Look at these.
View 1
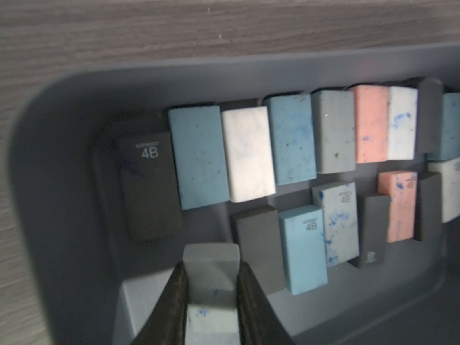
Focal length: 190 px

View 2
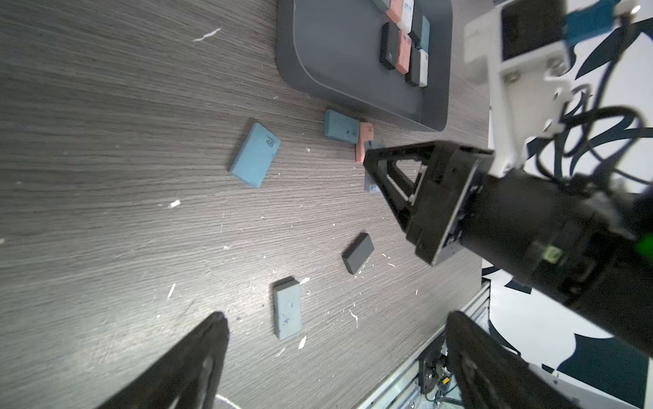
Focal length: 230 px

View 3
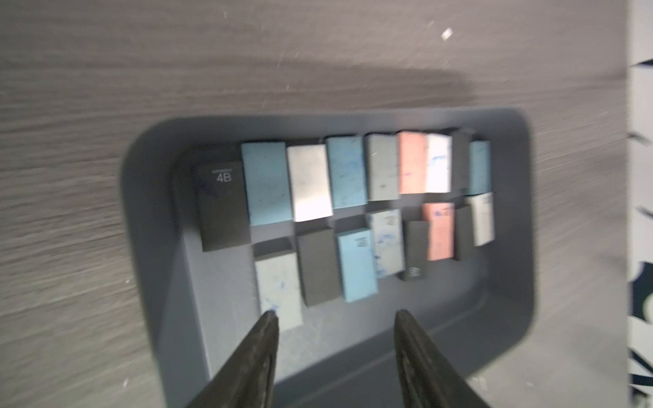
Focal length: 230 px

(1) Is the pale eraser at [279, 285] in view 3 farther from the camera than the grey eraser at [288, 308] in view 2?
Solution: no
